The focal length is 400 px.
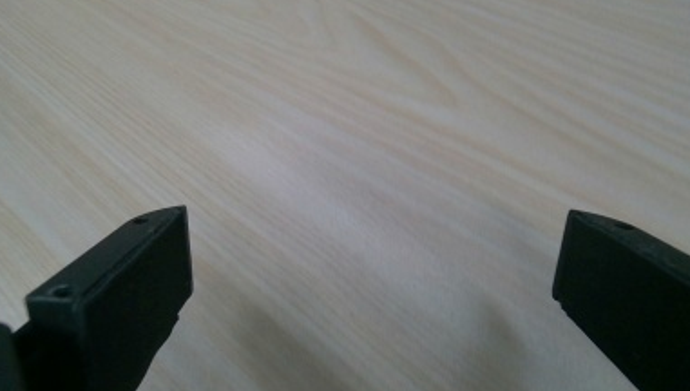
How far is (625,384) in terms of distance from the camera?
10.7 centimetres

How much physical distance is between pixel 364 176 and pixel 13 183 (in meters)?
0.12

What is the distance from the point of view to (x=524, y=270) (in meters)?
0.12

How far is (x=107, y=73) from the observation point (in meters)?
0.16

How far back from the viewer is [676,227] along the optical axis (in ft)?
0.43

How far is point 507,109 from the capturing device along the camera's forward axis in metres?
0.15

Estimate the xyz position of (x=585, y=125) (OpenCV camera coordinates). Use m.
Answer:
(0.091, -0.026, 0.150)

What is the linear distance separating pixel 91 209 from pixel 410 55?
0.446ft

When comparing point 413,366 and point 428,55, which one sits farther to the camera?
point 428,55

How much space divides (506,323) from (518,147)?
6.4 centimetres

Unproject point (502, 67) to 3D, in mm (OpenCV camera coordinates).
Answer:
(65, -53, 165)

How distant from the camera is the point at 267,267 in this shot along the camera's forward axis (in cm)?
12.1

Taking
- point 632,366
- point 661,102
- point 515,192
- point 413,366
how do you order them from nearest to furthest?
point 632,366, point 413,366, point 515,192, point 661,102

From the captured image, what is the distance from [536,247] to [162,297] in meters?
0.11

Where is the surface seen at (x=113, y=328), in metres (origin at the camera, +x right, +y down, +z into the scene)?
(-0.036, 0.021, 0.060)

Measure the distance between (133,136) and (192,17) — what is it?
0.07 metres

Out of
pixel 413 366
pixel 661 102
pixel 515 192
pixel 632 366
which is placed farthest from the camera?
pixel 661 102

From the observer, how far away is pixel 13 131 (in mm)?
145

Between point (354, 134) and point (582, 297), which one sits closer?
point (582, 297)

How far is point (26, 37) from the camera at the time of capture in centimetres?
17.1

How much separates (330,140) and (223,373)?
0.08 meters

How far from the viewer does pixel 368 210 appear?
5.14 inches
